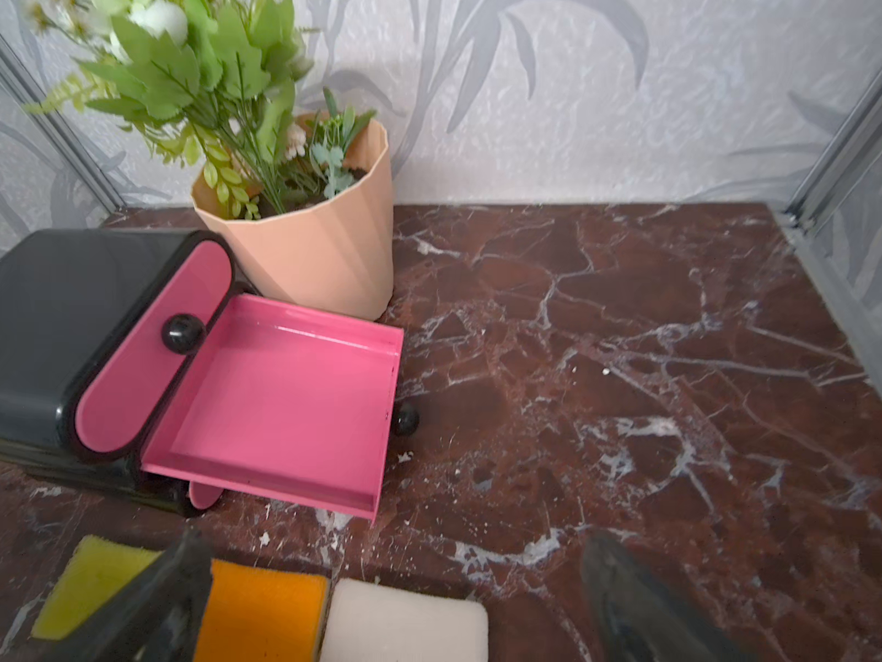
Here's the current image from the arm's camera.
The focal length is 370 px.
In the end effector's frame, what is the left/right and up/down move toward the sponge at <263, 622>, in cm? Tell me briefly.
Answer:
Move 9.9cm to the left and 21.8cm down.
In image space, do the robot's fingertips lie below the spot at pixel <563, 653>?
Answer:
Nope.
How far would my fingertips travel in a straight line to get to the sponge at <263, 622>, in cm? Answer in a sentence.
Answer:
Right now, the sponge at <263, 622> is 25.9cm from the gripper tips.
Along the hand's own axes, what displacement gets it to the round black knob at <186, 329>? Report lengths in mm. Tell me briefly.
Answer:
Move the gripper 157mm to the left, 34mm down and 188mm forward.
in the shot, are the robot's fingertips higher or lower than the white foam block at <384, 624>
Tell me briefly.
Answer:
The robot's fingertips are higher in the shot.
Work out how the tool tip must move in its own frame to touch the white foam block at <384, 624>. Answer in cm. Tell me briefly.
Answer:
Shift 0.7cm to the left, 20.0cm down and 8.7cm forward.
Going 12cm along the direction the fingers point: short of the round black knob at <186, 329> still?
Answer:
Yep
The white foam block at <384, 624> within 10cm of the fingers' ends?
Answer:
Nope
